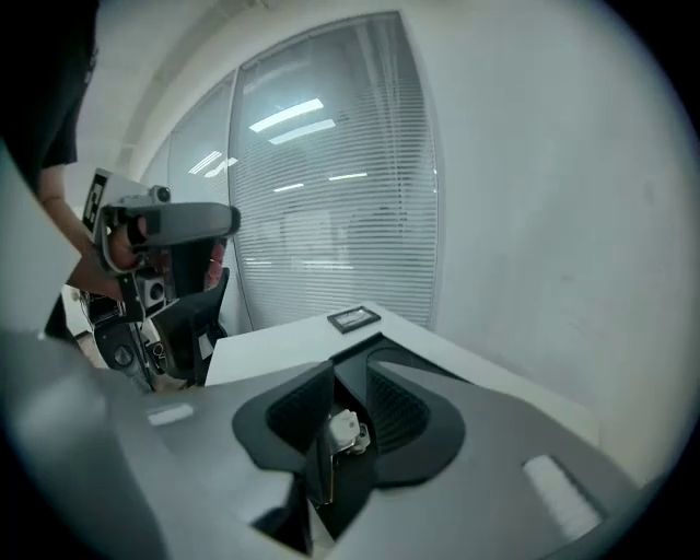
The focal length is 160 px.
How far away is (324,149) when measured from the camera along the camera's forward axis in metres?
0.610

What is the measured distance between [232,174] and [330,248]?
2.444 ft

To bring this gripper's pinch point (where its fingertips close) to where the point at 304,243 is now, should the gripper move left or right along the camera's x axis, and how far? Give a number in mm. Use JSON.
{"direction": "left", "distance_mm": 215}

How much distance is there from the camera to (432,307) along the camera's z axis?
65.7cm

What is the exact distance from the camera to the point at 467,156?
0.458m

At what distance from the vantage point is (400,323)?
537mm

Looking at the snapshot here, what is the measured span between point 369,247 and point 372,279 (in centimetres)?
13.9

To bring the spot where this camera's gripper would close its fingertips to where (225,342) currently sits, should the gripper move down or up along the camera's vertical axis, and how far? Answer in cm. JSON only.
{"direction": "down", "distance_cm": 14.3}

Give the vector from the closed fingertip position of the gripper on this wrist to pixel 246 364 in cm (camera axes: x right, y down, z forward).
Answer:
(-24.0, 15.8, 21.9)

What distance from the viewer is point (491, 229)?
0.490 m

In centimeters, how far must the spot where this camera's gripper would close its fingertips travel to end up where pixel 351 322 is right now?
44.6

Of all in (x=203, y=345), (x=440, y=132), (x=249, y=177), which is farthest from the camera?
(x=203, y=345)

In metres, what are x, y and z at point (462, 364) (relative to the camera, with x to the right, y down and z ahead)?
(0.261, 0.209, 0.317)

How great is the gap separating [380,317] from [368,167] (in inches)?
23.10

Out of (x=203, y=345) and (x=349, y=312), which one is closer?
(x=349, y=312)

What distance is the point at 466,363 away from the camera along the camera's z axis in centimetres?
31.7

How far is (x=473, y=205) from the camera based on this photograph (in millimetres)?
503

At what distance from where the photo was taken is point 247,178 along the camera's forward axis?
0.729 m

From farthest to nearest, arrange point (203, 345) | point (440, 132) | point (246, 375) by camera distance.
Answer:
point (203, 345), point (440, 132), point (246, 375)

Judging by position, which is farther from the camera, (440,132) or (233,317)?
(233,317)

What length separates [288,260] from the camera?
0.820 m

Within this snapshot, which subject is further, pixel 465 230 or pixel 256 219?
pixel 256 219

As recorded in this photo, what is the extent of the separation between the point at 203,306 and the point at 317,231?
3.025 ft

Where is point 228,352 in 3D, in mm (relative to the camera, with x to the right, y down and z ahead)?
(-325, 204, 355)

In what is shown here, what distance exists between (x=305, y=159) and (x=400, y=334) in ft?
2.636

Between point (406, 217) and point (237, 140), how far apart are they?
1.005m

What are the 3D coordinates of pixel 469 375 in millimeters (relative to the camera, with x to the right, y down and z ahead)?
(257, 216, 279)
